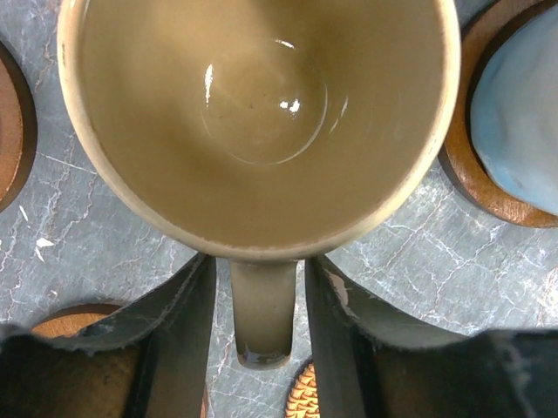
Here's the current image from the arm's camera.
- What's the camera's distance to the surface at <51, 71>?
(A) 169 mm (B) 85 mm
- (A)
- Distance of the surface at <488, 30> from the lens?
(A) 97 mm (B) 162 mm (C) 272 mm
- (B)
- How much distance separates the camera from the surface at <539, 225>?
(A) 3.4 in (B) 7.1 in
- (B)
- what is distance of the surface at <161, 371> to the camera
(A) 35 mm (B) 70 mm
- (B)
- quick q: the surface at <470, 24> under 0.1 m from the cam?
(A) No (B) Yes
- (A)
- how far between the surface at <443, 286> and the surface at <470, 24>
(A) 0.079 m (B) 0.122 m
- (B)
